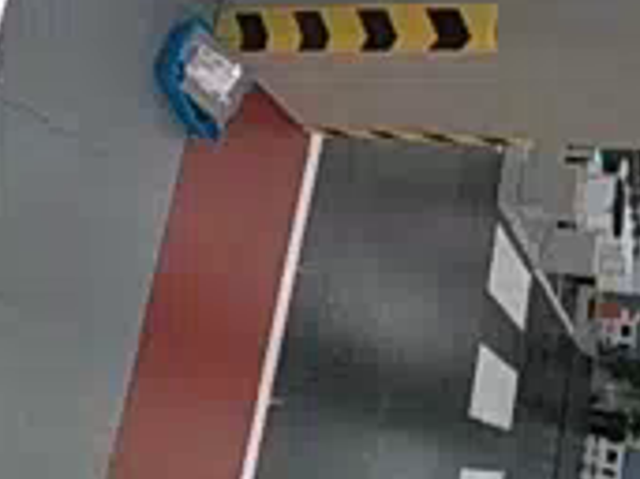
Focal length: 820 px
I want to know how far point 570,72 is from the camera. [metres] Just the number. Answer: 2.23
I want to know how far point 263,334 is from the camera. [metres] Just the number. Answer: 2.95
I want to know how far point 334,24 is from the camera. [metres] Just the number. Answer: 2.27
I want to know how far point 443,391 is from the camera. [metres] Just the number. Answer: 5.64
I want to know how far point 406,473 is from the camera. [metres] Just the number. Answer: 4.98
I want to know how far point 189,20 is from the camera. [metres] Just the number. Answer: 2.18
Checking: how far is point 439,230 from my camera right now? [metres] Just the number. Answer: 5.09
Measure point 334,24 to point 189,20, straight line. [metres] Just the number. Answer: 0.41
